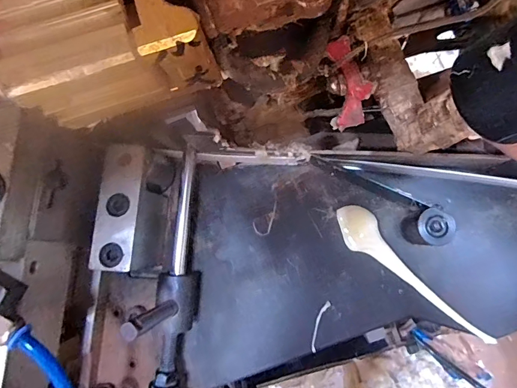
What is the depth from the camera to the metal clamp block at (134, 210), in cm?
26.9
